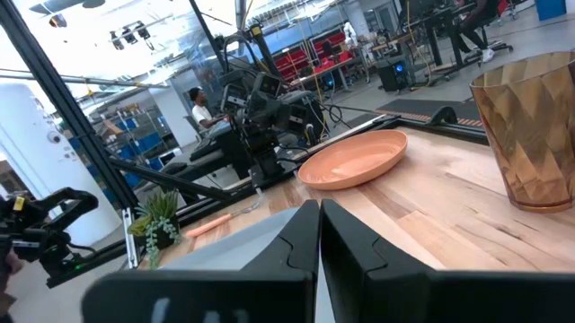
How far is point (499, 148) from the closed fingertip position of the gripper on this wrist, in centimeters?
30.9

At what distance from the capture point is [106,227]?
3.834 meters

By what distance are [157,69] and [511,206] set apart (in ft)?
17.041

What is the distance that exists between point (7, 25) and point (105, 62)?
462.2 cm

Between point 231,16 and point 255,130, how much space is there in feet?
14.686

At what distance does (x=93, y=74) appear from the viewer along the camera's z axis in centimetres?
440.6

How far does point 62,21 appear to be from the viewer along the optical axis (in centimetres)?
397.5

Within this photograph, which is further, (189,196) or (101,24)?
(101,24)

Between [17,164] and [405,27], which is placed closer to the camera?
[17,164]

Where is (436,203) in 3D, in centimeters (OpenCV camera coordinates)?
(20.6, 5.7, 41.3)

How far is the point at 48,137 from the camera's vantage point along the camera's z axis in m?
3.809

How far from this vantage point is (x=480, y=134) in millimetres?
522

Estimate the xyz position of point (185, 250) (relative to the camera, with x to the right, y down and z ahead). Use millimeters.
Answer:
(-221, 184, 607)

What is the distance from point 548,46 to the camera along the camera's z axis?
3.189 m

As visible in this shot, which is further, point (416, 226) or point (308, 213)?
point (416, 226)

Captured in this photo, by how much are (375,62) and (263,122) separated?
476.7cm

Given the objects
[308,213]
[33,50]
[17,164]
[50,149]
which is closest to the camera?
[308,213]

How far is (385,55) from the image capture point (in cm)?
480.2

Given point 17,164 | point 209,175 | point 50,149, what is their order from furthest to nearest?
1. point 50,149
2. point 17,164
3. point 209,175

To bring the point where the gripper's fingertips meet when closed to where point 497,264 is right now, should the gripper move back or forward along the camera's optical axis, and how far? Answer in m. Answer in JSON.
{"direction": "forward", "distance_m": 0.178}

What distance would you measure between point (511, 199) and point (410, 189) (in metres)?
0.144

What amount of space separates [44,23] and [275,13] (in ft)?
10.679

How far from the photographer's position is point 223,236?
602 millimetres

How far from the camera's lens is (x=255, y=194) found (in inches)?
29.69

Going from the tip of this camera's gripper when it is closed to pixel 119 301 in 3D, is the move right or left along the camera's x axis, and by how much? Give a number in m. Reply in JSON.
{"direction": "left", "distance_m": 0.031}

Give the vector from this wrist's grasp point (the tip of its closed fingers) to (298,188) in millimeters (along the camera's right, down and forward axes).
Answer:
(7, 41, 558)

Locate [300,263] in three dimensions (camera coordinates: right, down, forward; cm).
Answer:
(0.2, 2.1, 6.2)
